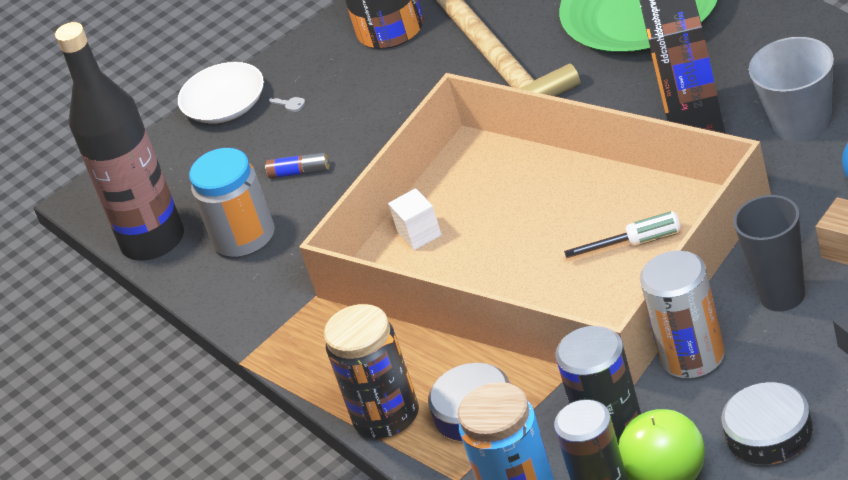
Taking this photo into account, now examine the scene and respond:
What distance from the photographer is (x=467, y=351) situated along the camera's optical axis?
297.8cm

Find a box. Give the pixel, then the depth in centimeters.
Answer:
(682, 63), 305.5 centimeters

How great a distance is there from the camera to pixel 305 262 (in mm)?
3062

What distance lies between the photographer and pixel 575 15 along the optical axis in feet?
10.95

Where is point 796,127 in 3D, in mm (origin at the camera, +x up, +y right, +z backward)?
(121, 401, -3083)

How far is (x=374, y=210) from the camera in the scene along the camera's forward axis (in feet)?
10.31

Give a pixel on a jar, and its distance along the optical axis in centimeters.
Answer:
(502, 434), 268.1 centimeters

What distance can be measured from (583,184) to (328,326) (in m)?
0.41

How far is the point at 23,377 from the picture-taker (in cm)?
430.5

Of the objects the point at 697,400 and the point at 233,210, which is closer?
the point at 697,400

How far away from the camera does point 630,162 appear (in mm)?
3131

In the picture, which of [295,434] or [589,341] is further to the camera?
[295,434]

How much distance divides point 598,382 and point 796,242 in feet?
0.88

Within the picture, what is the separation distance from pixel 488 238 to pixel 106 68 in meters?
1.87

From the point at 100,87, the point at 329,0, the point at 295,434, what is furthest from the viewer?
the point at 329,0

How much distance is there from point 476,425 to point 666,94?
1.821 ft

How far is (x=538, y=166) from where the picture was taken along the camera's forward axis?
3.17m

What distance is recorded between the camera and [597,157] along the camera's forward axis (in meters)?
3.15

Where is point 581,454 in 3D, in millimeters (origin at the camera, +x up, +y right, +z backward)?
(-200, 147, -2673)
